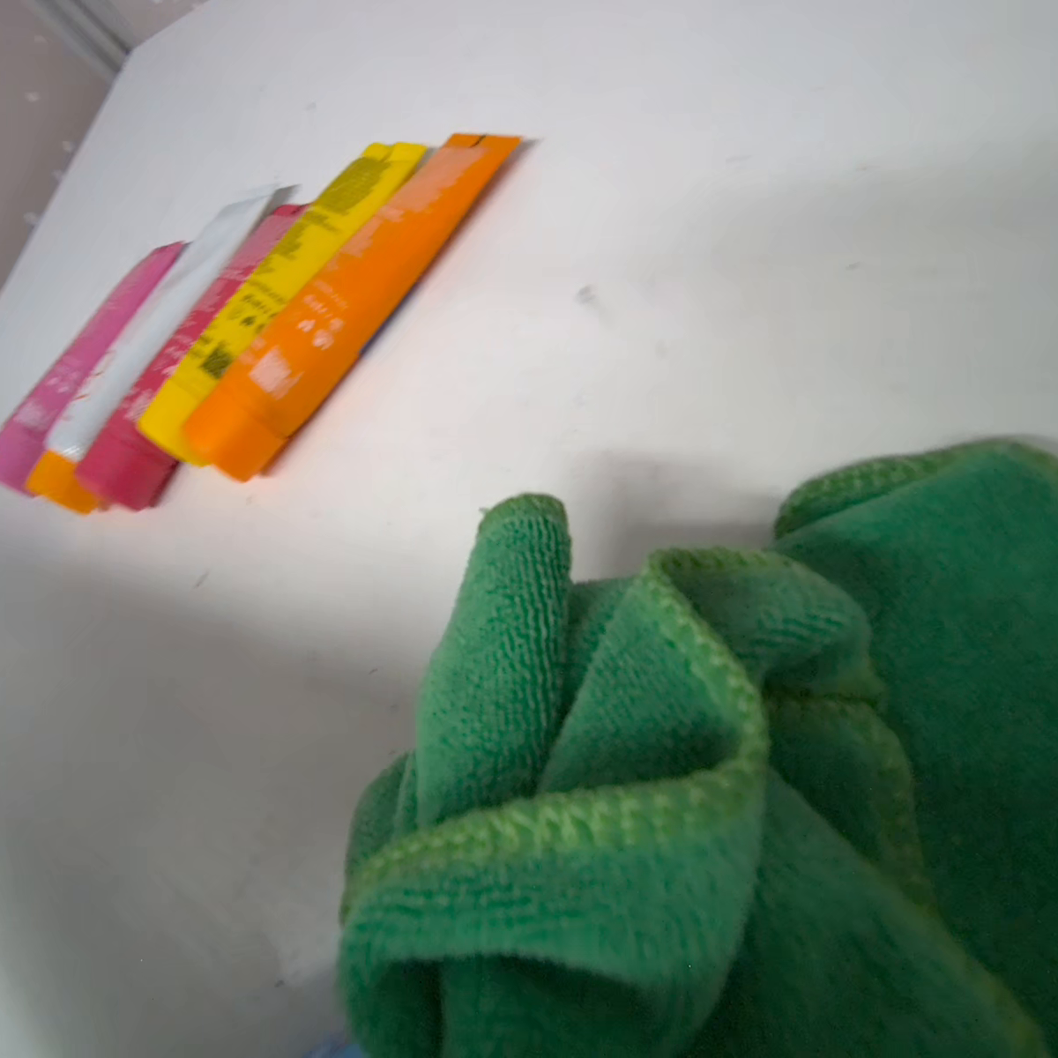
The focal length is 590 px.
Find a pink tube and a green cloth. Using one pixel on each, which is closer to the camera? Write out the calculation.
Pink tube: pixel (18, 446), depth: about 29.4 cm
Green cloth: pixel (894, 784), depth: about 7.4 cm
Depths: 7.4 < 29.4
Answer: green cloth
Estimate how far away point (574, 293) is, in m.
0.15
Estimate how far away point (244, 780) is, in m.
0.17
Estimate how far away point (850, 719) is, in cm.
7.5
